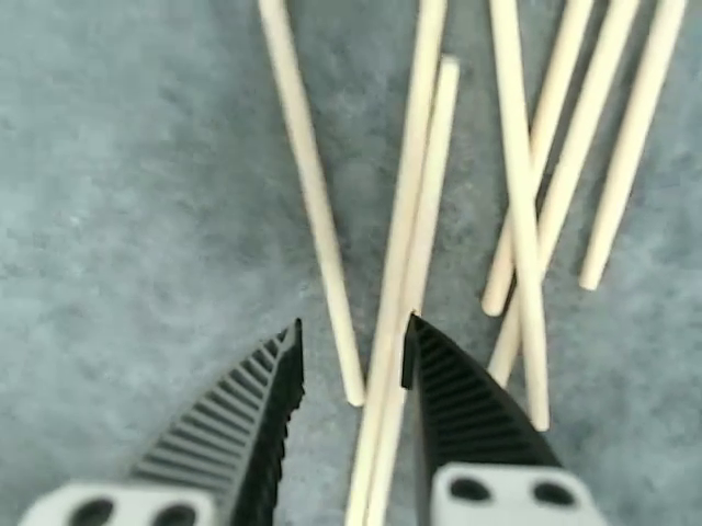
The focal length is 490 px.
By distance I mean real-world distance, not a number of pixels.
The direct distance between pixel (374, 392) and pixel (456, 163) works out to 7 cm.
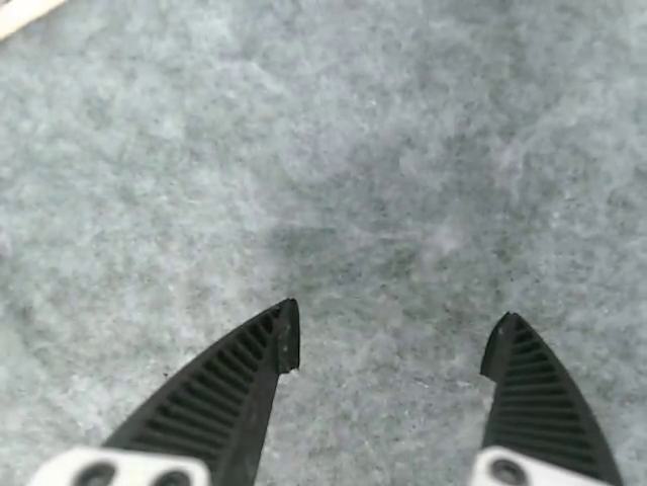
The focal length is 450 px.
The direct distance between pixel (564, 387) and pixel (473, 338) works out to 4 cm.
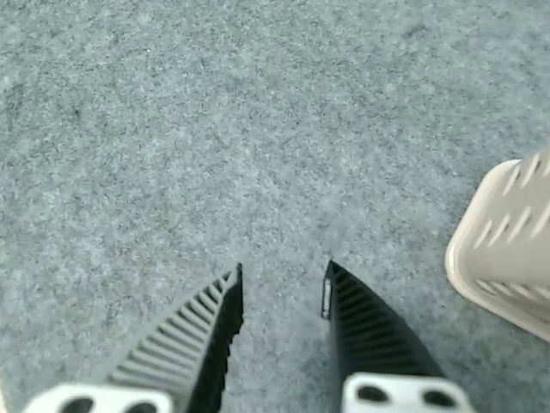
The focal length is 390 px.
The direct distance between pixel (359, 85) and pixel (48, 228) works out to 19 cm.
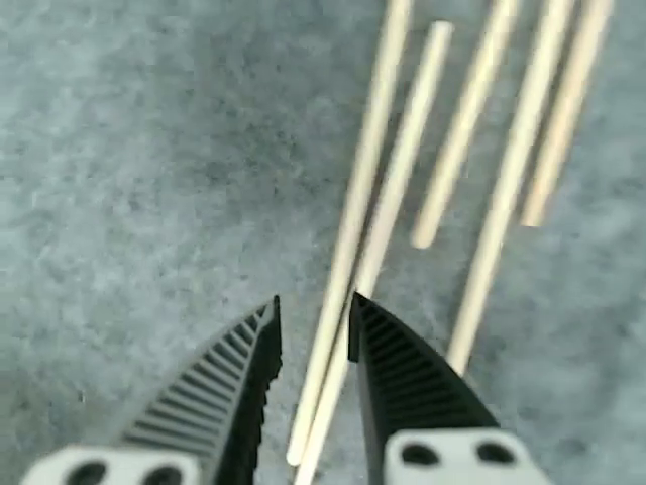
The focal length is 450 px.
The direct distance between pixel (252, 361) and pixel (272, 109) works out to 8 cm.
